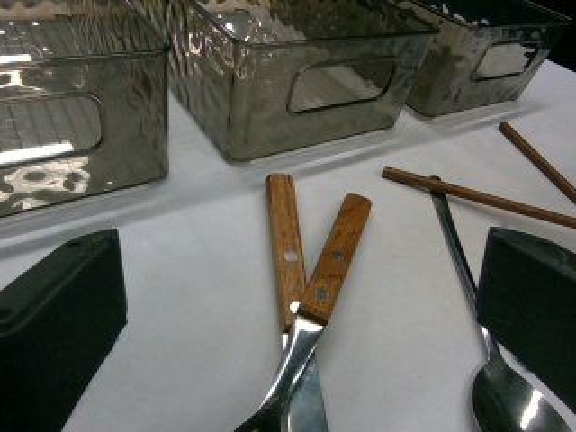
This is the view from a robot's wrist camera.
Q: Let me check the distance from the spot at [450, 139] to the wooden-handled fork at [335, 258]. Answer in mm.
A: 194
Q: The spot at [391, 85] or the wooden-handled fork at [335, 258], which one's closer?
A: wooden-handled fork at [335, 258]
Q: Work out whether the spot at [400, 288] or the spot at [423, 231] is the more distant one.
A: spot at [423, 231]
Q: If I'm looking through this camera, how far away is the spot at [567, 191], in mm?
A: 290
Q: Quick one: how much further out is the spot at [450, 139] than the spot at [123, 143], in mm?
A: 132
